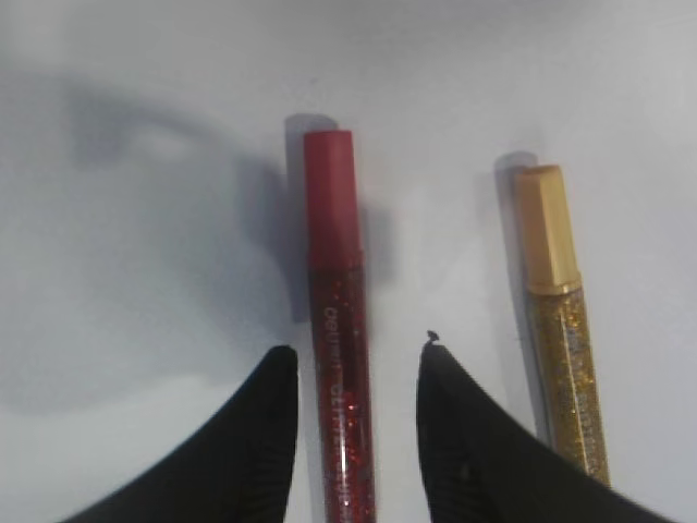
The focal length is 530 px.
Query: please estimate depth for the gold glitter glue stick at (558,316)
Round it. Answer in a sentence.
Result: The distance from the camera to the gold glitter glue stick at (558,316) is 14 cm.
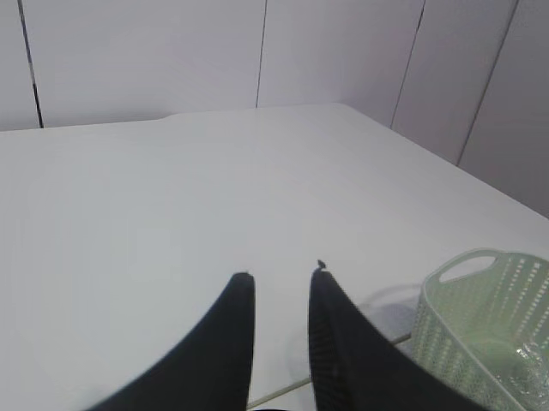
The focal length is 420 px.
Query: please estimate depth for the basket at (480,321)
Round it. Answer in a sentence.
Result: The distance from the camera to the basket at (480,321) is 39 cm.
